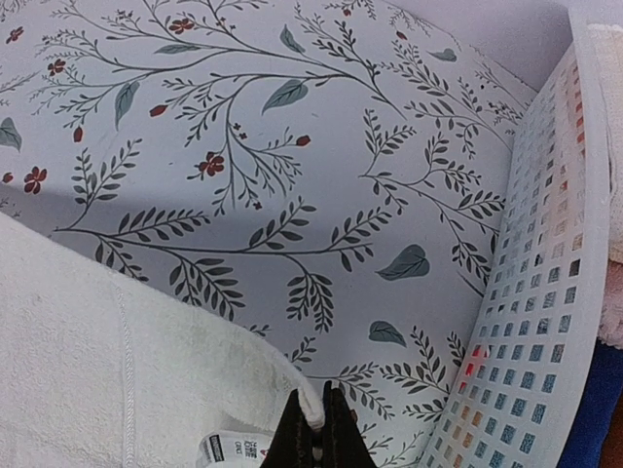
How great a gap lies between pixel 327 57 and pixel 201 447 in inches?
9.25

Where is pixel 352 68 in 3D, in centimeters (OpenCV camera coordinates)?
(2.5, -10.5, 19.5)

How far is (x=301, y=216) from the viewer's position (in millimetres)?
169

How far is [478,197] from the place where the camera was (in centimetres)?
19.6

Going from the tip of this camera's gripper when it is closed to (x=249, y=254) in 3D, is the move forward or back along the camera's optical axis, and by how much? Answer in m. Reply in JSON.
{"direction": "forward", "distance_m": 0.066}

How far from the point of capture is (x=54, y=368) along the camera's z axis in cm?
12.5

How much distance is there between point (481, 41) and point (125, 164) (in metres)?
0.28

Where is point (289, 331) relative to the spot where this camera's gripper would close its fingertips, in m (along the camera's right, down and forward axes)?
(-0.013, -0.004, 0.063)

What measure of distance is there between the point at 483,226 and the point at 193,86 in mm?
196

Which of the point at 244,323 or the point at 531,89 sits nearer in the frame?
the point at 244,323

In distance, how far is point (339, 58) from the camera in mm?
195

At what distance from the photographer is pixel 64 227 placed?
0.14 meters

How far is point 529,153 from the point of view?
6.85 inches

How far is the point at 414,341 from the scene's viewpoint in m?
0.17

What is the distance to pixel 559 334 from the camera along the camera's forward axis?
87mm

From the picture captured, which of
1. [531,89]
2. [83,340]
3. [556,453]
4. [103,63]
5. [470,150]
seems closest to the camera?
[556,453]

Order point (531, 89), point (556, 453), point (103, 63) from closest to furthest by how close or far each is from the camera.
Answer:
point (556, 453), point (103, 63), point (531, 89)

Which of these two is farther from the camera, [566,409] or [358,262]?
[358,262]

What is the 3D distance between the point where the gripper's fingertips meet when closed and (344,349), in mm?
68

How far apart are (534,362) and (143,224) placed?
0.597 ft

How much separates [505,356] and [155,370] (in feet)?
0.53

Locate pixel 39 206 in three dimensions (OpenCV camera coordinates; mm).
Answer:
(-151, -14, 139)

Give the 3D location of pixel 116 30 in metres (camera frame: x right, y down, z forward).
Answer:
(-0.133, -0.135, 0.168)

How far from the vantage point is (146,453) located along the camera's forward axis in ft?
0.41

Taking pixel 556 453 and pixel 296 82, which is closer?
pixel 556 453

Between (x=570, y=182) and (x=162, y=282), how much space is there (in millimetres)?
193

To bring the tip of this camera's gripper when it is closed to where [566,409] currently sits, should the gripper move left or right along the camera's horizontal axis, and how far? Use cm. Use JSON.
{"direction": "right", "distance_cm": 7.1}
